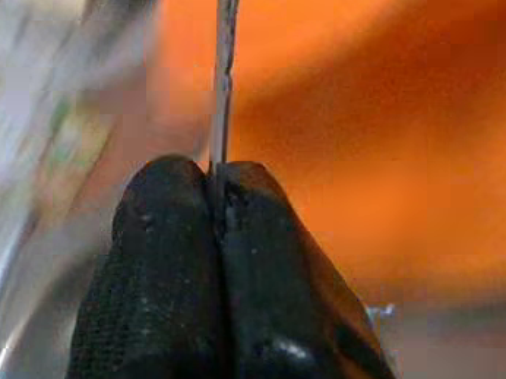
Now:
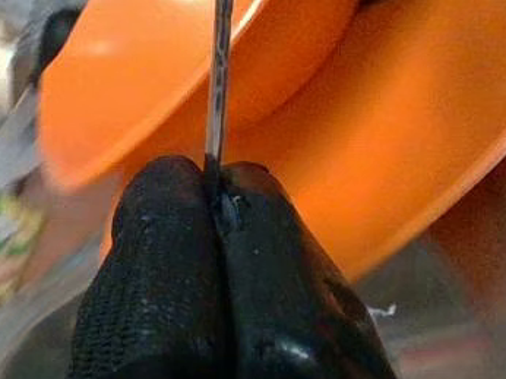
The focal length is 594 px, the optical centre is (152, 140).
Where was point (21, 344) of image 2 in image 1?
[74, 264]
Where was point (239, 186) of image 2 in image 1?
on the gripper
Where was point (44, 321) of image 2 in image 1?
[103, 244]
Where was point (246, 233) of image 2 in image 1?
on the gripper
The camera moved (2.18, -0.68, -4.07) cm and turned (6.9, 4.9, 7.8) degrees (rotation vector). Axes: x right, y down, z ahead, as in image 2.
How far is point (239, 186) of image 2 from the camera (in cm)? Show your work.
Same point in image 1: it moves with the camera, so can't triangulate
Depth: about 8.4 cm
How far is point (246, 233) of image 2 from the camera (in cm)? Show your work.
Same point in image 1: it moves with the camera, so can't triangulate
Depth: about 7.4 cm
